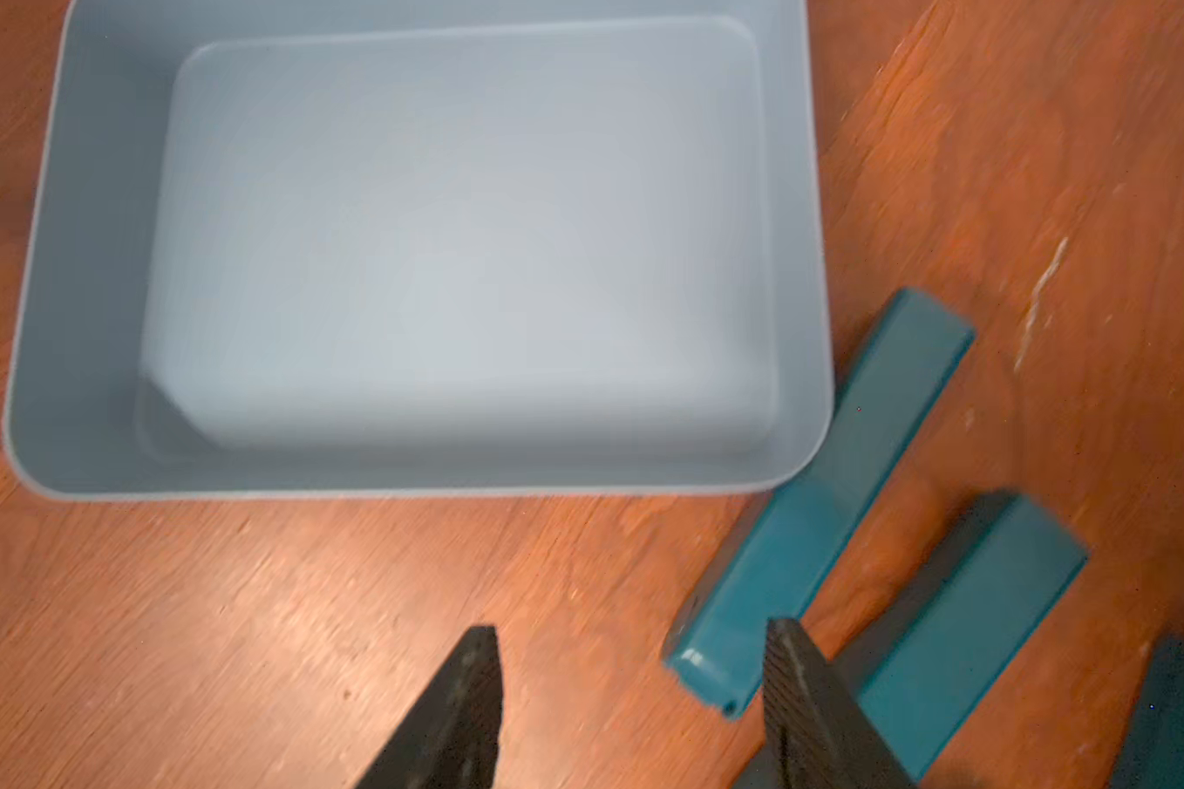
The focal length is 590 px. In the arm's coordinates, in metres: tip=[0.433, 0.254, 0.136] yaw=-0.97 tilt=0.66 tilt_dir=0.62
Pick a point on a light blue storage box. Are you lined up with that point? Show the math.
Light blue storage box: at (101, 173)
Spot straight below the gripper: (656, 547)
Offset right in the picture: about -0.208 m
Offset up in the picture: about 0.126 m
Picture right, in the arm's axes = (cos(yaw), sin(yaw)) = (cos(-0.97), sin(-0.97)) = (0.565, -0.825)
Picture up, in the arm's axes = (-sin(yaw), cos(yaw)) = (0.825, 0.565)
Move = offset right * picture right + offset up * picture up = -0.208 * (0.565, -0.825) + 0.126 * (0.825, 0.565) = (-0.014, 0.243) m
New position = tip + move = (0.433, 0.254) + (-0.014, 0.243) = (0.419, 0.497) m
Length of the move = sqrt((-0.014)^2 + 0.243^2) = 0.243 m
Lined up (within 0.02 m)? 0.243 >= 0.02, so no
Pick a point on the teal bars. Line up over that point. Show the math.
Teal bars: at (825, 487)
Spot straight below the gripper: (656, 547)
Offset right in the picture: about 0.053 m
Offset up in the picture: about 0.022 m
Picture right, in the arm's axes = (cos(yaw), sin(yaw)) = (cos(-0.97), sin(-0.97)) = (0.565, -0.825)
Picture up, in the arm's axes = (-sin(yaw), cos(yaw)) = (0.825, 0.565)
Move = offset right * picture right + offset up * picture up = 0.053 * (0.565, -0.825) + 0.022 * (0.825, 0.565) = (0.048, -0.031) m
New position = tip + move = (0.433, 0.254) + (0.048, -0.031) = (0.481, 0.223) m
Length of the move = sqrt(0.048^2 + (-0.031)^2) = 0.057 m
Lined up to begin with (within 0.02 m)? 0.057 >= 0.02, so no
